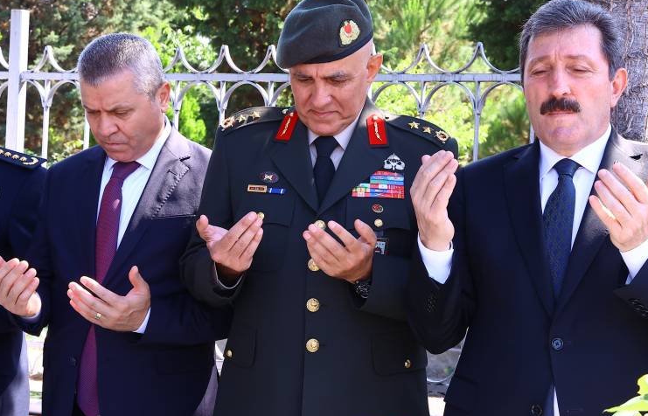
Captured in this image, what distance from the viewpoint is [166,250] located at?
2.65 m

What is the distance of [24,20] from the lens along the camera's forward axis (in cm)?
520

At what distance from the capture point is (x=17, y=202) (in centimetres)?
292

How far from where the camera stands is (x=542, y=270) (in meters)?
2.17

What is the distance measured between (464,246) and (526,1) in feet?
39.2

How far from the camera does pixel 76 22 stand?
26.0m

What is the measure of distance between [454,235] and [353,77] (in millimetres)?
525

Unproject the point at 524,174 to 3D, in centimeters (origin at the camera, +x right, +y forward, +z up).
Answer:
(53, 233, 9)

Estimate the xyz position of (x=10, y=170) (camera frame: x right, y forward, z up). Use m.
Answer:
(-1.10, 2.97, 0.13)

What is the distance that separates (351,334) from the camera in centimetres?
237

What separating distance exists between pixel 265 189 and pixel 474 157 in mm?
2254

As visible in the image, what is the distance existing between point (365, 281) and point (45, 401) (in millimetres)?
1104

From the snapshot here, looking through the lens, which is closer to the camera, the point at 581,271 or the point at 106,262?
the point at 581,271

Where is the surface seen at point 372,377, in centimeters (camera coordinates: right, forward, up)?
(13, 237, -46)

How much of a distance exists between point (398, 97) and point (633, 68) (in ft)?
41.9

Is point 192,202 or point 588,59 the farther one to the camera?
point 192,202

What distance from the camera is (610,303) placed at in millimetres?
2133

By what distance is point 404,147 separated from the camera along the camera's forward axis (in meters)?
2.50

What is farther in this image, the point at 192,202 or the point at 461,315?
the point at 192,202

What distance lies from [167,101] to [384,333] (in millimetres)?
1088

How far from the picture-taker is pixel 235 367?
96.1 inches
